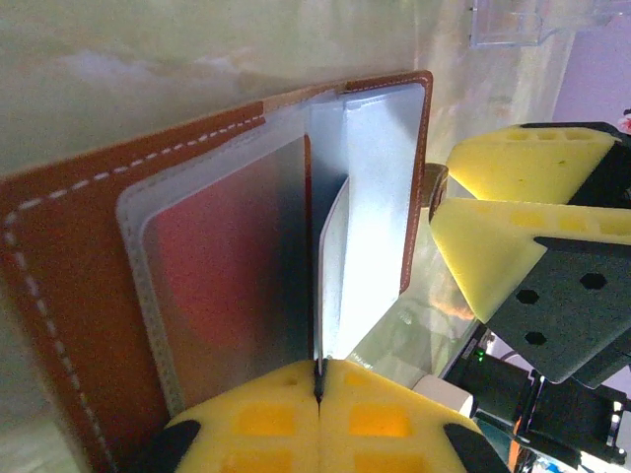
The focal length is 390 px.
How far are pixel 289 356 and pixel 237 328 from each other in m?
0.033

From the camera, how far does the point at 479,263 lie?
0.411 ft

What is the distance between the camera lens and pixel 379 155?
13.1 centimetres

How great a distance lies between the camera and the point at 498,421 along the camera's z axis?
42.2 cm

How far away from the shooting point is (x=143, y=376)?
0.079 meters

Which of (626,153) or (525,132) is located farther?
(525,132)

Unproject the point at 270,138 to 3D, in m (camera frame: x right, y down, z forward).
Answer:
(-0.011, -0.024, 0.095)

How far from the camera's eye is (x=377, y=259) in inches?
6.01

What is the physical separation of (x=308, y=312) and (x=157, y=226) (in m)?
0.070

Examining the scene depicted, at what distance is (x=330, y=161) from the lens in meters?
0.115

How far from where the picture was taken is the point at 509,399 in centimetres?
40.0

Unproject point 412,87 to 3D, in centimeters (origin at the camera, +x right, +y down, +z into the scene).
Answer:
(3.5, -5.4, 14.0)

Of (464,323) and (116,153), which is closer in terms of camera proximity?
(116,153)

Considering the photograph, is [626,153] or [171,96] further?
[626,153]

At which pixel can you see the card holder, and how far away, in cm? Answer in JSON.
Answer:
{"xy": [70, 286], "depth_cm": 6.3}

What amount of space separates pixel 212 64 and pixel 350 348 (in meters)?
0.115

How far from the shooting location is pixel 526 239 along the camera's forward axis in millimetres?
110

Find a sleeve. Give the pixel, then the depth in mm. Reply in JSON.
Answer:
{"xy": [380, 197], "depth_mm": 140}

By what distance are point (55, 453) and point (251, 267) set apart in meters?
0.056
